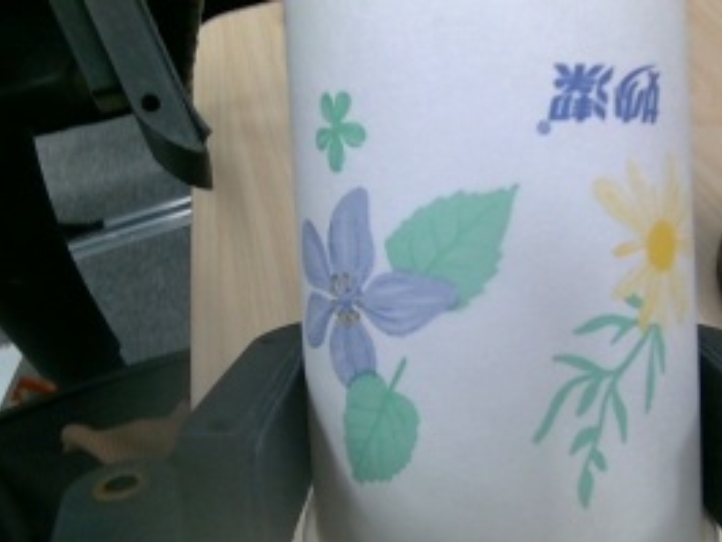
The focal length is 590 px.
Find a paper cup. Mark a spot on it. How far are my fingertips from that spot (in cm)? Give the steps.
Where the fingertips would meet: at (492, 360), depth ≈ 11.2 cm
Paper cup: at (513, 532), depth ≈ 5.8 cm
Forward = object depth − fingertip depth = 5.8 − 11.2 = -5.4 cm
Right of the fingertips ≈ -0.2 cm
Down from the fingertips ≈ 1.4 cm
Total distance = √(forward² + right² + down²) = √((-5.4)² + (-0.2)² + 1.4²) = 5.6 cm
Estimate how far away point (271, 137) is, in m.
0.313
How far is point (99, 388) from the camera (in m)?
0.418
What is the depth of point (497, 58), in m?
0.053
